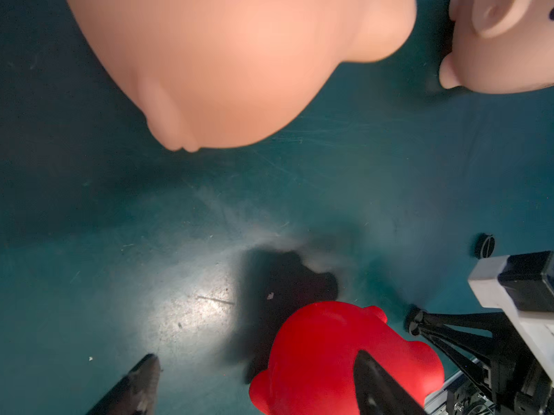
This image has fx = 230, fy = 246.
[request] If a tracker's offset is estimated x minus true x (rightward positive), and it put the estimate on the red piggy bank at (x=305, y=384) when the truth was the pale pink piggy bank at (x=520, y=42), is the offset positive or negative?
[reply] negative
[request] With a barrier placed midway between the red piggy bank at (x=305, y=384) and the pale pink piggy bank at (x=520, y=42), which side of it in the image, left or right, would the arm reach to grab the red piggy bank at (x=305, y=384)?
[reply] left
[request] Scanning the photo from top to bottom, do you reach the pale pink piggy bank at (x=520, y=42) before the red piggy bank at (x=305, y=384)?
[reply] yes
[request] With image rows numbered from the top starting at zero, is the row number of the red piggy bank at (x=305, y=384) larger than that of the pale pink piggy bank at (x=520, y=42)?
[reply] yes
